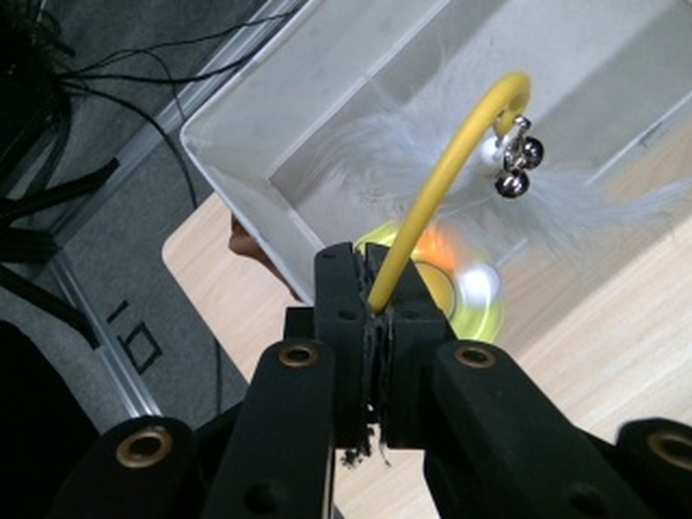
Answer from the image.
Which is farther from the spot the photo was taken from, the point at (295, 137) or the point at (91, 414)?
=> I'd go with the point at (91, 414).
I'd like the distance from the camera to the point at (46, 340). Report lengths in meters.
=> Close to 1.45 m.
which is deeper the point at (83, 336) or the point at (310, 27)
=> The point at (83, 336), it's more distant.
The point at (221, 267) and the point at (295, 137): distance? Report lengths in meters.
=> I'd say 0.19 m.
What's the z-distance of the point at (221, 267) from the camera? Report lengths in meters.
=> The camera is 0.62 m from the point at (221, 267).
What's the z-distance of the point at (37, 297) from the camera? Report lengths in meters.
=> It's 1.31 m away.
how far is it the point at (46, 340) to the point at (91, 414)
Report lengths in meters.
=> About 0.29 m, straight-line.
